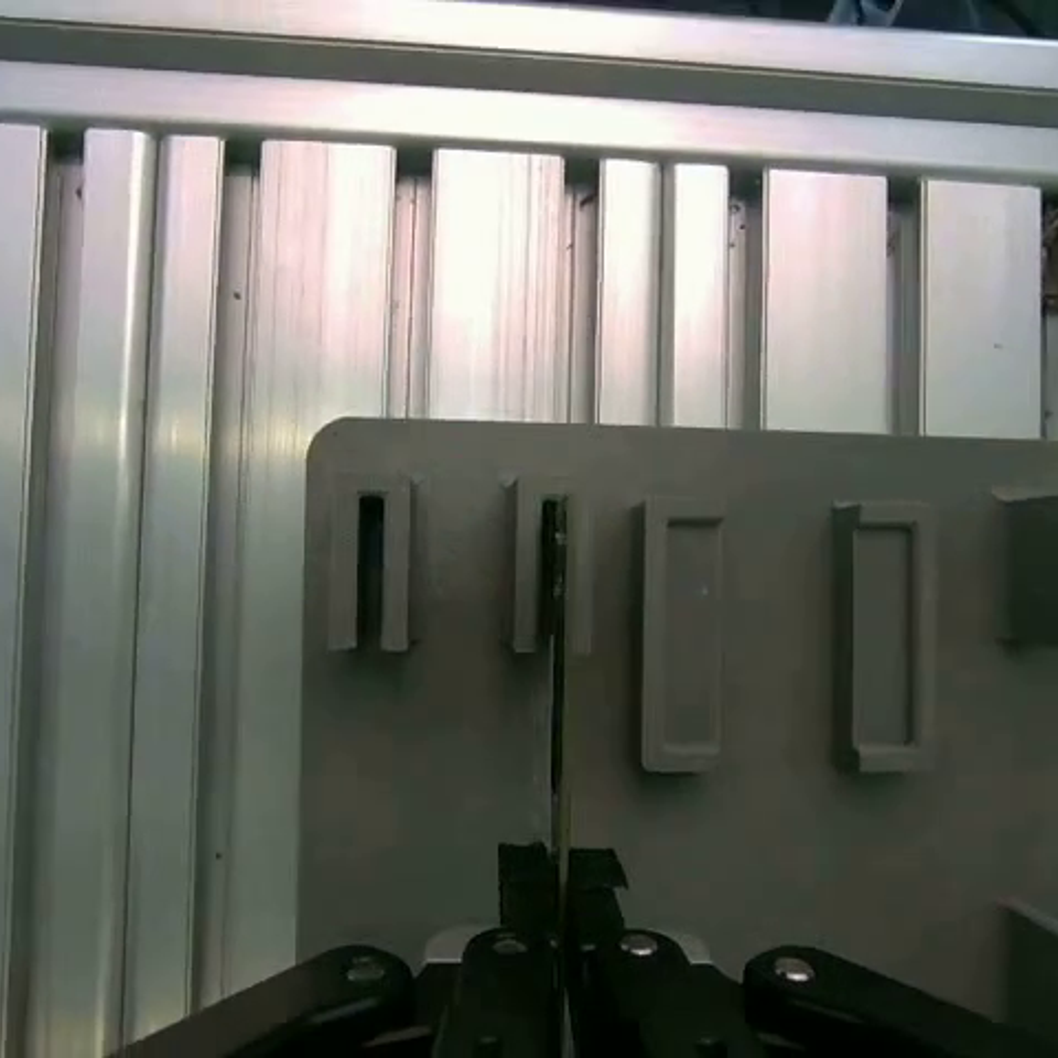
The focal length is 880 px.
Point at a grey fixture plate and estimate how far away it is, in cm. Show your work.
Pixel: (995, 772)
Endpoints: (739, 966), (757, 433)
Span in the image = sqrt((757 - 739)^2 + (966 - 433)^2) = 533 px
True span ≈ 12.0 cm
Depth = focal length * true span / span in the image = 880 * 12.0 / 533 = 19.8 cm
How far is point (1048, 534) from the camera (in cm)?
18.6
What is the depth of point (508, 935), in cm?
11.8
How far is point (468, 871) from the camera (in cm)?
19.1
